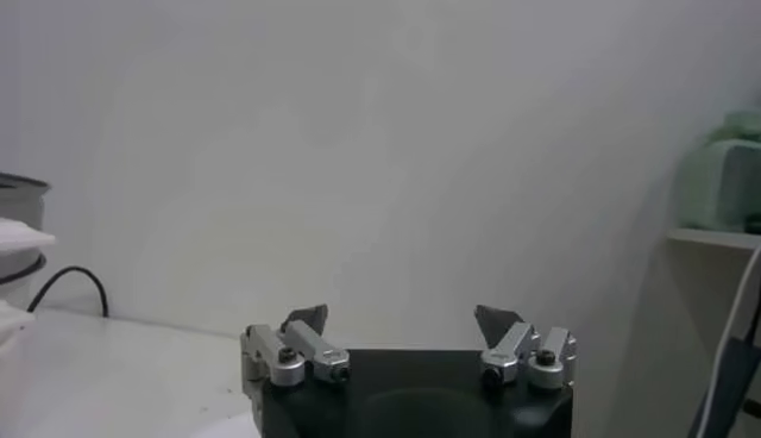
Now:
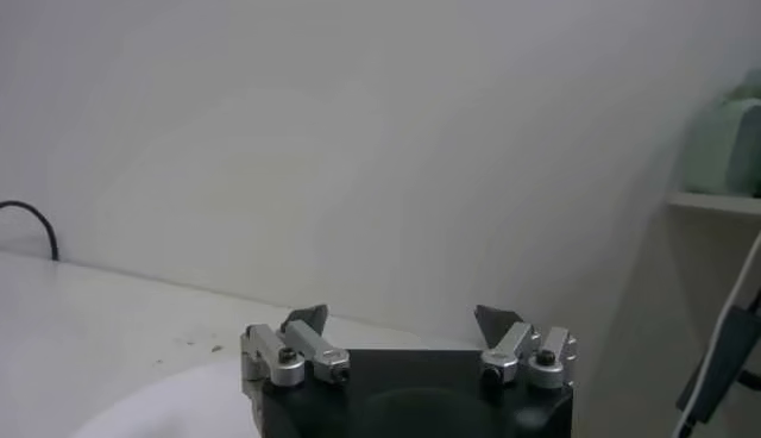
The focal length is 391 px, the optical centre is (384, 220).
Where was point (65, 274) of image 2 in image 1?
[114, 329]
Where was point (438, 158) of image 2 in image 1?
[446, 208]
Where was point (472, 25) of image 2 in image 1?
[469, 89]
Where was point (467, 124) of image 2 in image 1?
[471, 176]
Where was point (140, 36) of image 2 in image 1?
[180, 116]
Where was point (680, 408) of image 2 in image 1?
[692, 436]
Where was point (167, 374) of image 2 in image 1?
[211, 420]
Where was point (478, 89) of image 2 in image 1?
[479, 144]
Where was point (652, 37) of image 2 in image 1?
[634, 89]
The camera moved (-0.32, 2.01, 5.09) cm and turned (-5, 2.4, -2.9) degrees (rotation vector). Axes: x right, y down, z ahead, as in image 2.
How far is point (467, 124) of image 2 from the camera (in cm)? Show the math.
Match in image 1: (471, 176)
Lens distortion: small
With the camera's turn undone = (471, 176) rotated by (5, -2.4, 2.9) degrees = (458, 146)
Shift in y = 146 − 124 = 22 px
Pixels from centre = 146 − 220 = -74 px
Depth = (focal length × move down − pixels from centre × move ahead) ÷ shift = (391 × 2.01 − (-74) × 5.09) ÷ 22 = (785.91 − (-376.66)) ÷ 22 = 1162.57 ÷ 22 = 52.8 cm
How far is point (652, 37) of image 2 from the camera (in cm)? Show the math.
Match in image 1: (634, 89)
Lens distortion: small
With the camera's turn undone = (634, 89) rotated by (5, -2.4, 2.9) degrees = (626, 67)
Shift in y = 67 − 37 = 30 px
Pixels from centre = 67 − 220 = -153 px
Depth = (focal length × move down − pixels from centre × move ahead) ÷ shift = (391 × 2.01 − (-153) × 5.09) ÷ 30 = (785.91 − (-778.77)) ÷ 30 = 1564.68 ÷ 30 = 52.2 cm
